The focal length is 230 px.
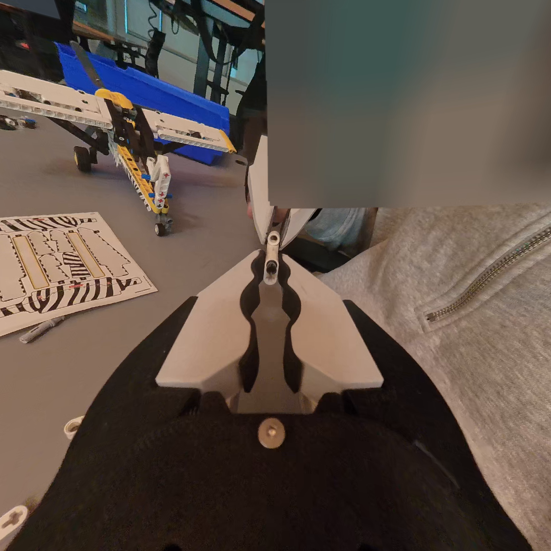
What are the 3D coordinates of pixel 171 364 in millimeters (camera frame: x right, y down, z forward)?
(-31, 26, 69)

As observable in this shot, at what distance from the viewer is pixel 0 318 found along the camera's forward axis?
0.487 ft

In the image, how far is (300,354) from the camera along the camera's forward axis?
72 millimetres

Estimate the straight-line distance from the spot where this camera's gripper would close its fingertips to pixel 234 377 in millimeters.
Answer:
97

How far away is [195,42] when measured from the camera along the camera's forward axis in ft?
15.618

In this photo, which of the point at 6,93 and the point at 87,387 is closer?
the point at 87,387

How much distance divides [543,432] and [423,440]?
0.380 feet

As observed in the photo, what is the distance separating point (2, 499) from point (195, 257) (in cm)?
20.6

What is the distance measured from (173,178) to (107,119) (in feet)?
0.497

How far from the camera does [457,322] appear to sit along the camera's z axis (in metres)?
0.168

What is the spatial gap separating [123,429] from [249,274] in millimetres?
70

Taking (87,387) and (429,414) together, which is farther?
(87,387)

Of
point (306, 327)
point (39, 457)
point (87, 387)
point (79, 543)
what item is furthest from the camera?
point (87, 387)

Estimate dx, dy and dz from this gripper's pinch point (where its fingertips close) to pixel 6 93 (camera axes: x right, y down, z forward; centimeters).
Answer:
(-25.0, -15.4, 6.2)

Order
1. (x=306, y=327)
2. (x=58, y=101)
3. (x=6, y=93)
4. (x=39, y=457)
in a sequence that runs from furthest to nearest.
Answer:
(x=58, y=101) > (x=6, y=93) > (x=39, y=457) > (x=306, y=327)

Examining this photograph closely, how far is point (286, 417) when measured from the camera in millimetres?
53

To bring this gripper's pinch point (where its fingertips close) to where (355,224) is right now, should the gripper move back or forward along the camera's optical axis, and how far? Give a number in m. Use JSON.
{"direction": "forward", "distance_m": 0.183}

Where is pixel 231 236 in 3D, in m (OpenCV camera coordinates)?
(-0.063, -0.056, 0.329)

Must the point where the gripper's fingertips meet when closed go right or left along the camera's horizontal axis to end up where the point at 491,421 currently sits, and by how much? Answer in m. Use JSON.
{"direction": "right", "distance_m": 0.117}

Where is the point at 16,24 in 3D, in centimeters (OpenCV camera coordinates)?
(-177.4, -171.9, 158.2)

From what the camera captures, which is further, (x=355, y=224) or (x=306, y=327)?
(x=355, y=224)

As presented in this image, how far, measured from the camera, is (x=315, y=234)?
1.145 ft

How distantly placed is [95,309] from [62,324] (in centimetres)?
2.1

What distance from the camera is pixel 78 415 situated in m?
0.129

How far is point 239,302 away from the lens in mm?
92

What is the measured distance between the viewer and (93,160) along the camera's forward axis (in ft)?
1.058

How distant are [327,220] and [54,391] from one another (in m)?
0.311
